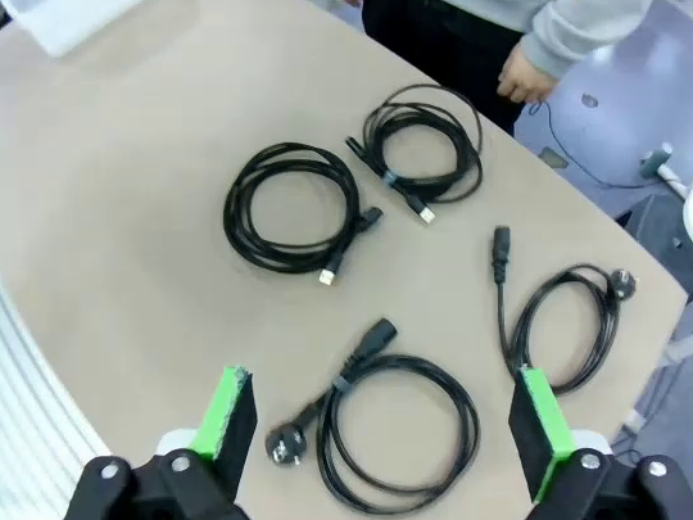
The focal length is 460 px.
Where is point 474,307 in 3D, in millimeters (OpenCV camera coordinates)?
(134, 50, 477)

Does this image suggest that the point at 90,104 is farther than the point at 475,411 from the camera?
Yes

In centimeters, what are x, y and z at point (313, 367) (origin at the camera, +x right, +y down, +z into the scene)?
(-3.3, 10.6, 45.2)

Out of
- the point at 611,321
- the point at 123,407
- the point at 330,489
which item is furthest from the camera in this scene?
the point at 611,321

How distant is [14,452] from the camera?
53.5cm

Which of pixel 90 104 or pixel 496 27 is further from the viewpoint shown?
pixel 496 27

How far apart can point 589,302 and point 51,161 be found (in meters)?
0.708

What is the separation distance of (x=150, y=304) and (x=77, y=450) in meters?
0.283

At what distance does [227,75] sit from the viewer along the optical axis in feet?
1.948

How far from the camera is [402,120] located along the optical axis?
550mm

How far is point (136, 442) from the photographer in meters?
0.419

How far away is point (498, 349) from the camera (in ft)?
1.507

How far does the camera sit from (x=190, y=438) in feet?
0.345

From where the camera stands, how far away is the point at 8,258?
0.492 m

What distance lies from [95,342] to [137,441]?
118 millimetres

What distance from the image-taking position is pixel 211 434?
106 millimetres

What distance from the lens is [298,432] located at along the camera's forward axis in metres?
0.398

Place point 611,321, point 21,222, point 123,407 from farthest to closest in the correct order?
1. point 21,222
2. point 611,321
3. point 123,407

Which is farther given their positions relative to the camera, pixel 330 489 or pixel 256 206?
pixel 256 206

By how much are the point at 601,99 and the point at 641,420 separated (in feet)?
4.364

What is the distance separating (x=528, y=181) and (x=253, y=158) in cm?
32.8

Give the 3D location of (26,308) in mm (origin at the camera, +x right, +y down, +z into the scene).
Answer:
(-386, 58, 468)

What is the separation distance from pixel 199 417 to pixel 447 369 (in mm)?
252
